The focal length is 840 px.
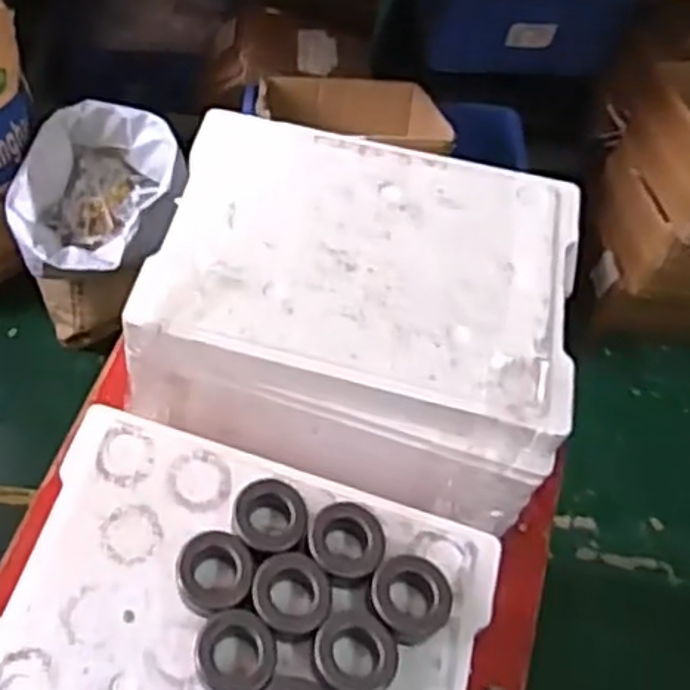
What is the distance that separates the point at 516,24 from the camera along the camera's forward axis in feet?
5.702

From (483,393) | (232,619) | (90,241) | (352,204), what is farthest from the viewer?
(90,241)

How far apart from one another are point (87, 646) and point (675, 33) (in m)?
1.575

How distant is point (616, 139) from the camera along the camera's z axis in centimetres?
183.0

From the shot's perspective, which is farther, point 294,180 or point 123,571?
point 294,180

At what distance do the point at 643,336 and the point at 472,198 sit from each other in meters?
1.151

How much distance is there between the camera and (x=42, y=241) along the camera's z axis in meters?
1.463

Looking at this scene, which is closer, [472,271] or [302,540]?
[302,540]

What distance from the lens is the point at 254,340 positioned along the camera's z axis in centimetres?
72.1

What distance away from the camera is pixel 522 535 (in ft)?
3.066

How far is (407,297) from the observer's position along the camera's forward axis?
76.5cm

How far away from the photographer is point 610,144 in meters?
1.845

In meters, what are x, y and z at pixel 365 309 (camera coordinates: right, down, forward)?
(0.013, -0.033, 0.751)

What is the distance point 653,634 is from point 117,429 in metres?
1.181

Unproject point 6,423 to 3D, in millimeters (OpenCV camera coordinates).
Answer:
(-687, 159, 1631)

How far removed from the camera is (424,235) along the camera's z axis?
0.810m

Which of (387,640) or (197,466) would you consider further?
(197,466)

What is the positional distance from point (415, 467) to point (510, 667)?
0.234 m

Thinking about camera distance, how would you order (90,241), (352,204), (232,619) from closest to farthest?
(232,619), (352,204), (90,241)

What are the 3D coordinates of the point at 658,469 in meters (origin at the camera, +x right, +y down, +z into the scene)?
(0.595, 0.234, 1.827)

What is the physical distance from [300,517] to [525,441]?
19.1 centimetres

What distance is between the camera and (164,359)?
73.2cm

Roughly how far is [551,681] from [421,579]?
909 millimetres
